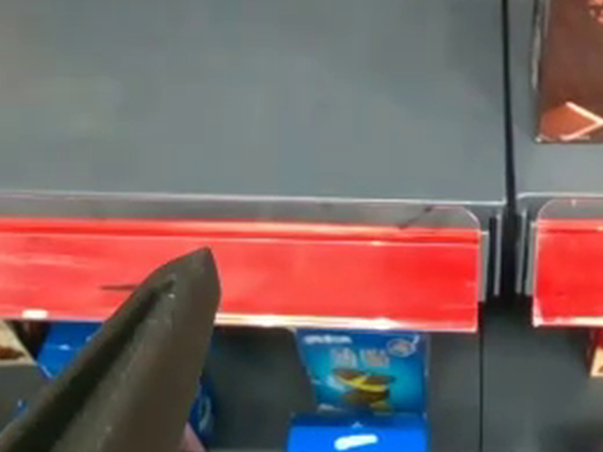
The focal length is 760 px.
Prompt: Depth of pixel x=353, y=283 from the viewer? Measure in millimeters. Answer in JSON.
Response: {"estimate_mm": 277}

Prompt: Pixel x=19, y=38 or pixel x=497, y=249: which one is farther away from the camera? Answer in JSON.
Response: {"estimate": "pixel x=19, y=38"}

Prompt: If you measured straight from pixel x=497, y=249 to pixel x=135, y=443 with a ruler, what would you get? Measure in millimeters. Answer in JSON.
Response: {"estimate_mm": 198}

